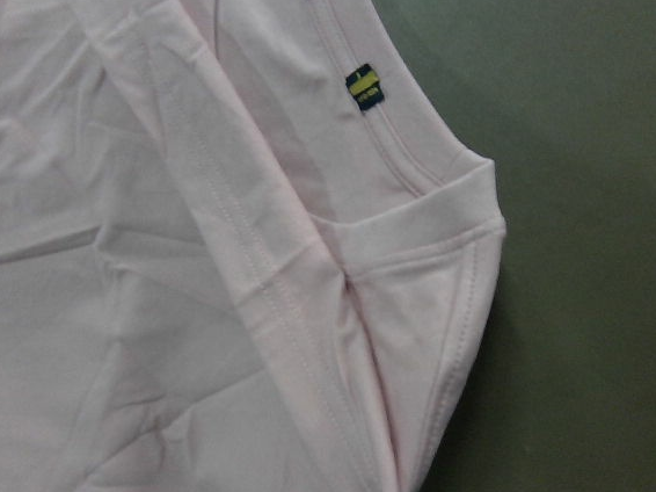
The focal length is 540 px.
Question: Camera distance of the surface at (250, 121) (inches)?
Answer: 8.5 in, roughly.

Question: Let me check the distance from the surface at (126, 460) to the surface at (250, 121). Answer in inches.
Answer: Close to 6.1 in.

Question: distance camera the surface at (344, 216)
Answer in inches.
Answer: That's 8.3 in.

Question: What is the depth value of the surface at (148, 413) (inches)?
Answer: 9.3 in from the camera.

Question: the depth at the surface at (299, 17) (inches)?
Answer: Close to 8.7 in.

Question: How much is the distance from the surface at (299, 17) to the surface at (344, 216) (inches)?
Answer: Roughly 3.3 in.

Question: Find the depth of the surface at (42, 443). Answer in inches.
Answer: It's roughly 9.6 in from the lens.

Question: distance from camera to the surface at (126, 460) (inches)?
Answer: 9.2 in or so.

